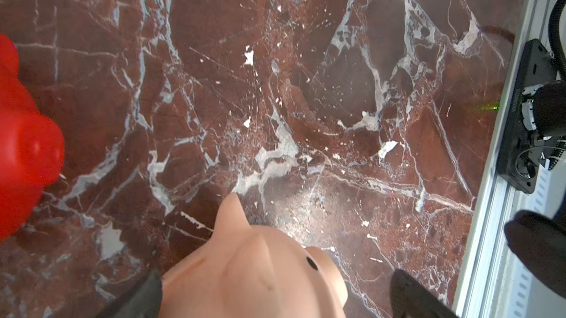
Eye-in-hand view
> In which direction and by how much should the end effector translate sideways to align with the red piggy bank?
1: left 0.10 m
2: right 0.10 m
1
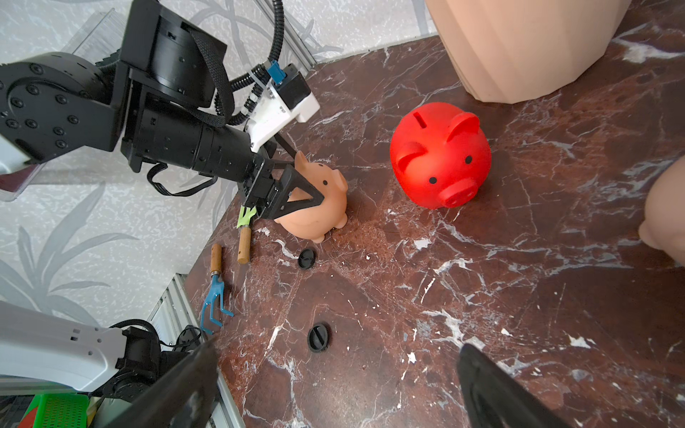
> In which direction and by how much should the end effector translate sideways to align with the peach piggy bank @ [308, 223]?
1: right 0.04 m
2: left 0.04 m
2
